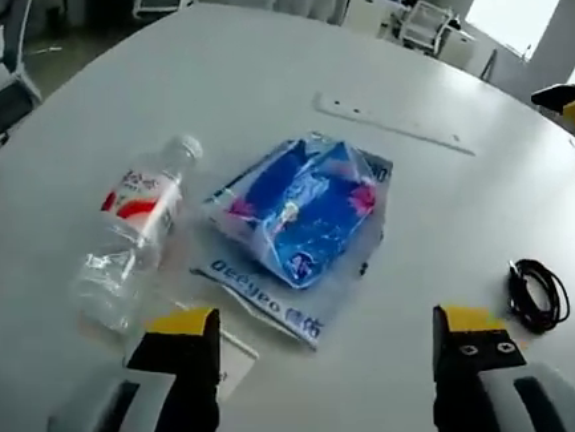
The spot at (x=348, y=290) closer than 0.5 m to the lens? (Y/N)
Y

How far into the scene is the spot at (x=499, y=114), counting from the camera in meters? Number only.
0.595

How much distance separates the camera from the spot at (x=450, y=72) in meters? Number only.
0.723

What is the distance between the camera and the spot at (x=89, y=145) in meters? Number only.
0.264

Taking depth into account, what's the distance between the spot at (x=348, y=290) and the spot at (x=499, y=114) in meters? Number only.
0.750

